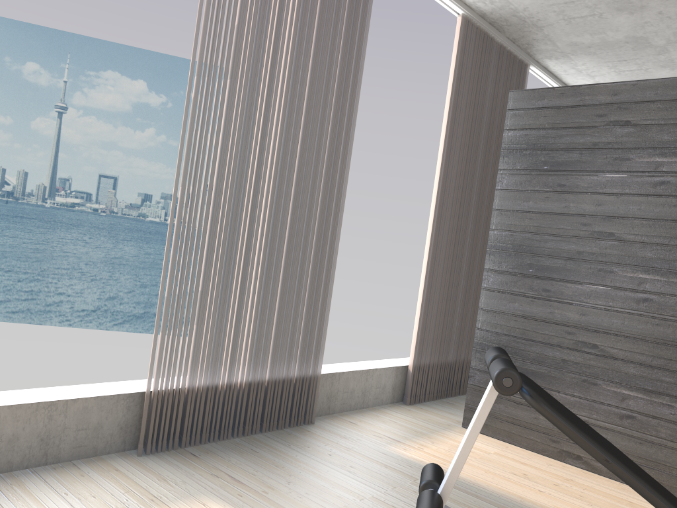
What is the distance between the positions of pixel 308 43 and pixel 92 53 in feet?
100

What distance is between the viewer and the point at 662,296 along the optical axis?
3.02 metres

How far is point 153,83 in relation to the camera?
30.5 m

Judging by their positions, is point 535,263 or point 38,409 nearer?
point 38,409

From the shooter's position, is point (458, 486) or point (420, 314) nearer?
point (458, 486)

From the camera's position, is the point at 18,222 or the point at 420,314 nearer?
the point at 420,314

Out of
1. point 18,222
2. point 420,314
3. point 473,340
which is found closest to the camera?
point 420,314

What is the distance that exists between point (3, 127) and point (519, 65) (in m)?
30.0

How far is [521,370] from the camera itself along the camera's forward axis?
3480 millimetres

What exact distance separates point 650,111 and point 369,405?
2.40 metres

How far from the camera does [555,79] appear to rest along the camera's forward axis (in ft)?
16.9

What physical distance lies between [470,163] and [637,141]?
132cm

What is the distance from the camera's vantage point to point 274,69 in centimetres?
288

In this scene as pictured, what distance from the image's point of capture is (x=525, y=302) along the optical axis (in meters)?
3.50

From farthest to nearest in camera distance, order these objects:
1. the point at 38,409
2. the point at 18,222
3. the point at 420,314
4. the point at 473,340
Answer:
the point at 18,222, the point at 473,340, the point at 420,314, the point at 38,409

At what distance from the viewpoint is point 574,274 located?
3326 mm

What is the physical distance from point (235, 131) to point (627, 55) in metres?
3.33

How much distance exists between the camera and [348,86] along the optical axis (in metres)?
3.26

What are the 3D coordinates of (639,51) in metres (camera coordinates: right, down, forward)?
(2.24, -1.50, 4.36)

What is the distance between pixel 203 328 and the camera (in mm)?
2719

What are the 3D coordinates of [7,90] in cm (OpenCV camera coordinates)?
(-1608, -792, 2849)

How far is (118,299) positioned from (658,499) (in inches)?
1241

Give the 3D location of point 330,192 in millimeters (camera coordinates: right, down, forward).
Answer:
(-42, -343, 3252)
